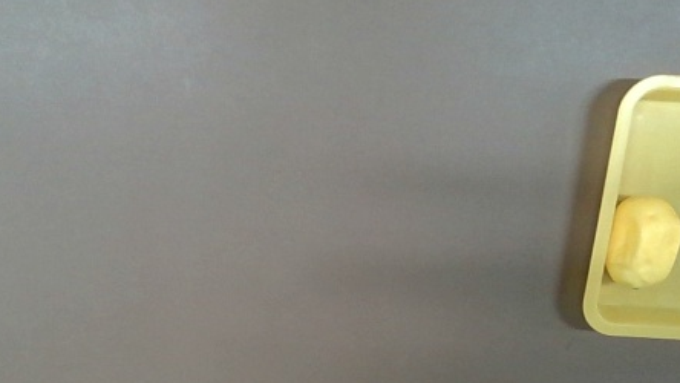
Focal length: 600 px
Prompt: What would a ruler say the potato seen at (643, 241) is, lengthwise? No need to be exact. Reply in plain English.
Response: Best guess, 9cm.

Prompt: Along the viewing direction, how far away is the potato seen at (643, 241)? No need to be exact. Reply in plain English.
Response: 57cm, roughly.

